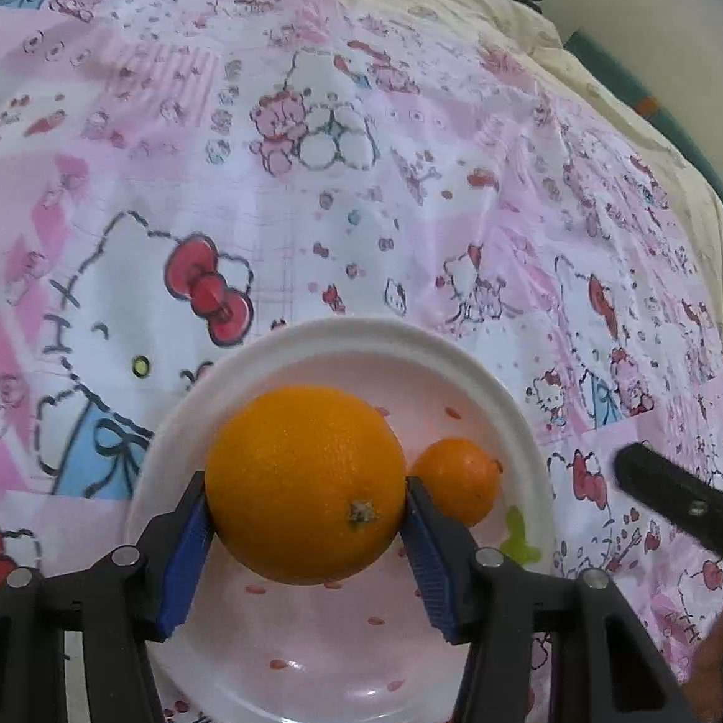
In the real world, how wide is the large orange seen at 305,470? About 55mm across.
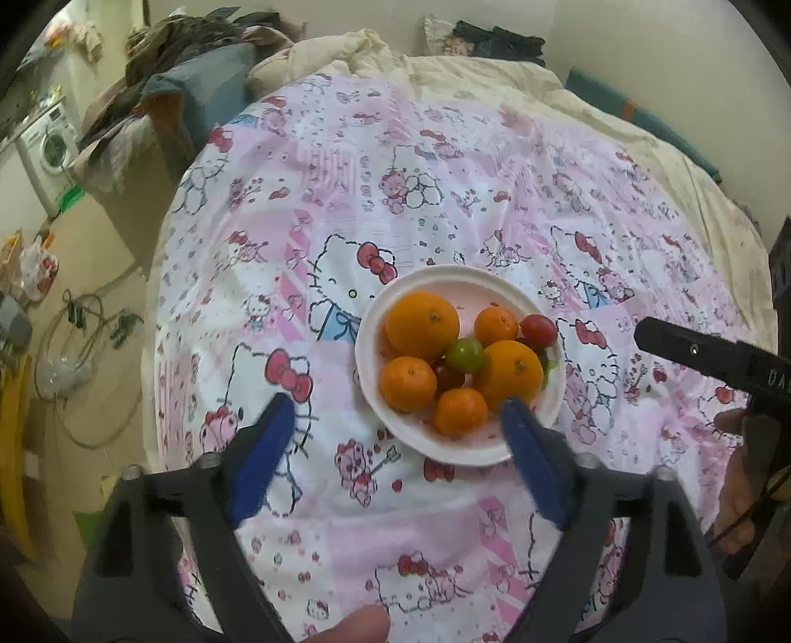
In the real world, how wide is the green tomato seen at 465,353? About 32mm across.
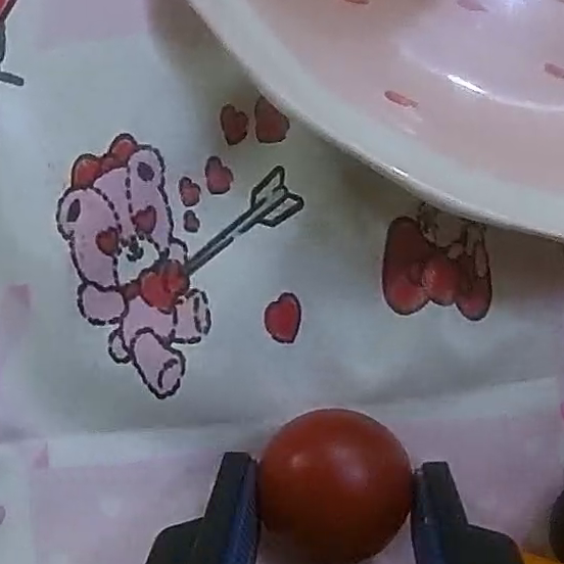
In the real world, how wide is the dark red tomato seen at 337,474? About 29mm across.
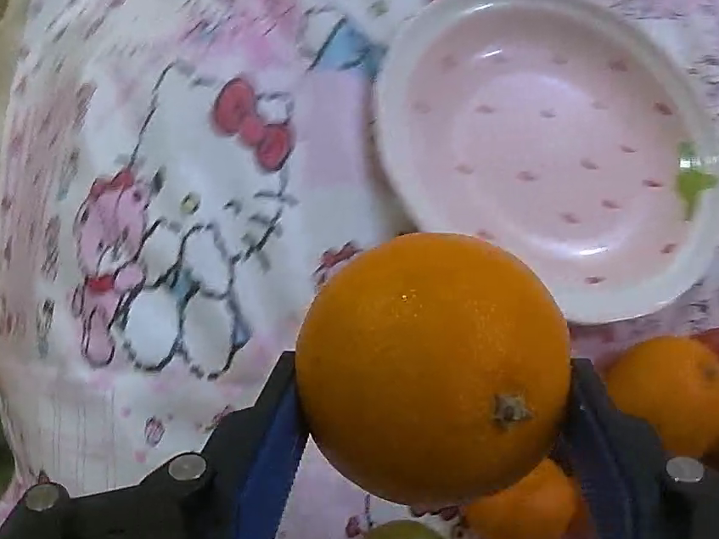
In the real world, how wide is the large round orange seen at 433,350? About 55mm across.
